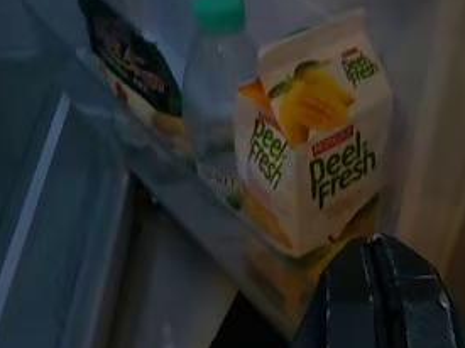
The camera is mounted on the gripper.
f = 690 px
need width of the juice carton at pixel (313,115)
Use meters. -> 0.080 m.
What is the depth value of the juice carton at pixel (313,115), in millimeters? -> 324 mm.
